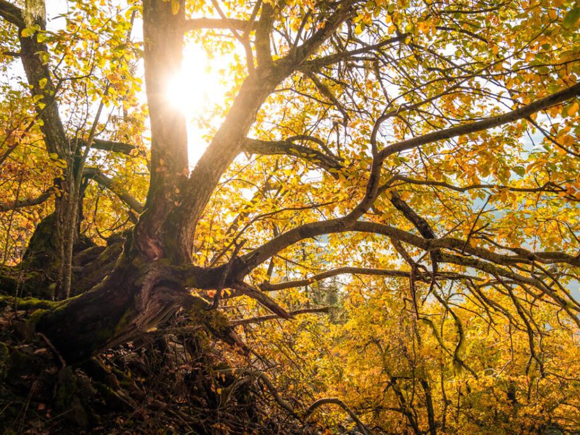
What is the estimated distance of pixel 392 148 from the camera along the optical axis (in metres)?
2.55

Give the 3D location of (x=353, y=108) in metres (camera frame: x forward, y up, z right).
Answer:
(5.91, 1.97, 1.14)

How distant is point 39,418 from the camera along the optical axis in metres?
3.30

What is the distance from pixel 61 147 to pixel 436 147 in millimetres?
6777

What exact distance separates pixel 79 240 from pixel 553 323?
16905 millimetres

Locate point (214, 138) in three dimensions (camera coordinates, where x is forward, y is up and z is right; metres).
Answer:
(3.96, 0.94, -0.91)

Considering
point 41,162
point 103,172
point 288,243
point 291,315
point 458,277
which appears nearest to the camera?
point 458,277

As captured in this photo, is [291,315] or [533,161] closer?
[533,161]

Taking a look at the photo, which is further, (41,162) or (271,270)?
(271,270)

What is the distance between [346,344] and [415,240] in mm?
12281

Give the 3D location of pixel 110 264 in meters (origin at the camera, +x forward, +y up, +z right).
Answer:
(6.15, -0.87, -3.32)

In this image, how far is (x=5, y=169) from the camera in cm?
490

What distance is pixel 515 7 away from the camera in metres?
4.28

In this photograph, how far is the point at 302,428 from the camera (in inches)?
188

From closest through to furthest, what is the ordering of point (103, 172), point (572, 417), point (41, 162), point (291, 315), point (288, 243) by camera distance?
1. point (288, 243)
2. point (291, 315)
3. point (41, 162)
4. point (103, 172)
5. point (572, 417)

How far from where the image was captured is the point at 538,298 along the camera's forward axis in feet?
8.29

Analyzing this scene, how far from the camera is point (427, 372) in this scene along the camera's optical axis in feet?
37.8

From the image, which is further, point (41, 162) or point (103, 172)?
point (103, 172)

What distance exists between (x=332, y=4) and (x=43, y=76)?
17.0ft

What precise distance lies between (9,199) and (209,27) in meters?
5.27

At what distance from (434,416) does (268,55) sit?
603 inches

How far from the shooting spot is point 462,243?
9.47 feet

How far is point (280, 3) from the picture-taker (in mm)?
4241
